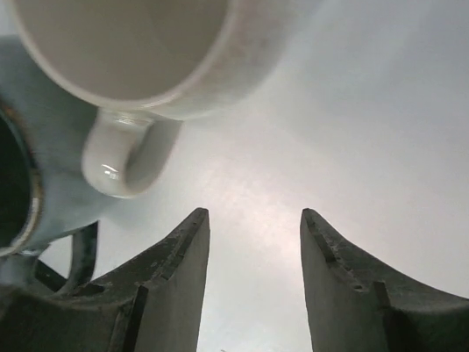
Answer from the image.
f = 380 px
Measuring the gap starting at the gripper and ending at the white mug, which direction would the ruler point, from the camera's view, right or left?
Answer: left
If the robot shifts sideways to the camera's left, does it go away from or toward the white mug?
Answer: toward
